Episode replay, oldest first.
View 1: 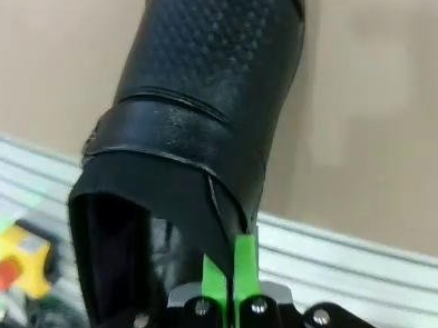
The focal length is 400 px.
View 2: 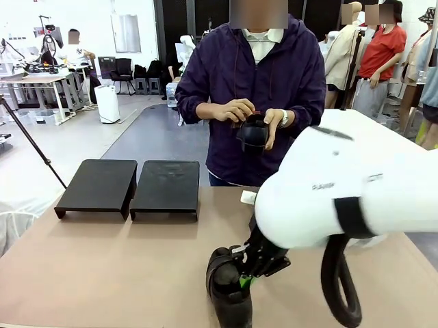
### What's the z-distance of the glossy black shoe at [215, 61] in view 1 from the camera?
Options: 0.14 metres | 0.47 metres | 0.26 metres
0.14 metres

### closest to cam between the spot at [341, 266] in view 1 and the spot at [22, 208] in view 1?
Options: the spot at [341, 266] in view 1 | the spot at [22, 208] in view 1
the spot at [341, 266] in view 1

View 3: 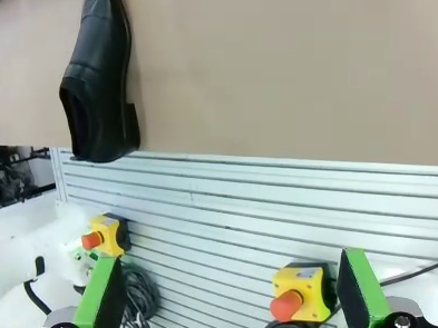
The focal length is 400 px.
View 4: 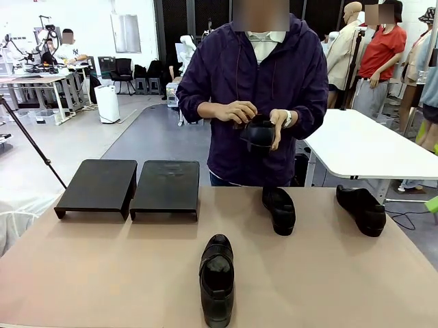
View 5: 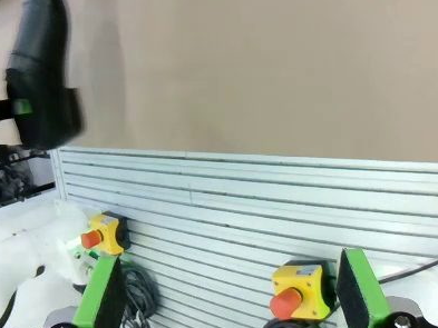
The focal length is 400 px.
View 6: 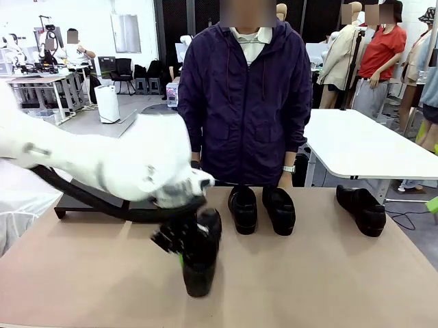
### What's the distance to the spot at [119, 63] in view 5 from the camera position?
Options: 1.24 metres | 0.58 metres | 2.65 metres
0.58 metres

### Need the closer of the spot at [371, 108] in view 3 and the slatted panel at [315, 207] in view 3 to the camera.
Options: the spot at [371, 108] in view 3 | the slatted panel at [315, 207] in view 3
the spot at [371, 108] in view 3

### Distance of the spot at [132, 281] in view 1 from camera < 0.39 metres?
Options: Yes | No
Yes

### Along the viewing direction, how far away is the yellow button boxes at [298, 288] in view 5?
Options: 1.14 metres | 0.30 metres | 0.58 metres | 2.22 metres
0.58 metres

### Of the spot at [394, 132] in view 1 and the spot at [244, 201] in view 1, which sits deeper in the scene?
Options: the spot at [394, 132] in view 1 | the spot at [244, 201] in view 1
the spot at [394, 132] in view 1

